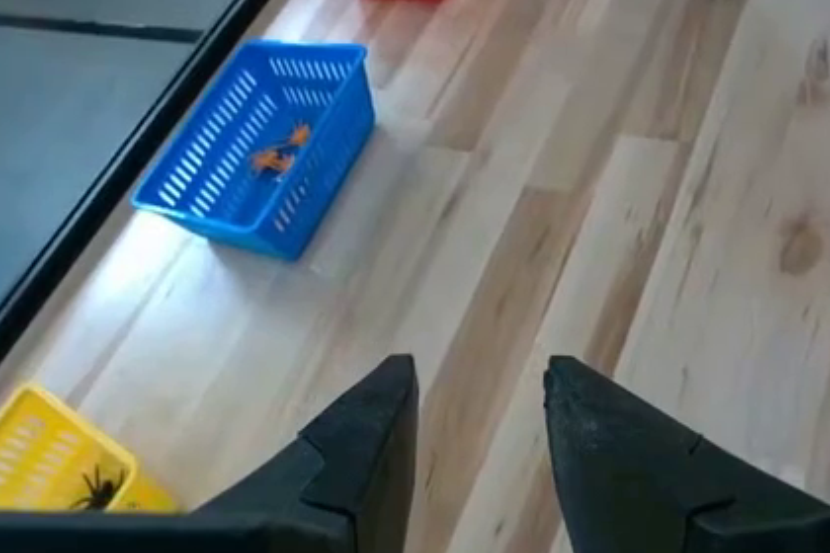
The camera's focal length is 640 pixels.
In this image, the yellow basket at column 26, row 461 sits on the gripper's left.
In the pointing direction, the distance still to close between the jaws and the yellow basket is 212 mm.
Pointing the TCP at the yellow basket means moving it in the image down.
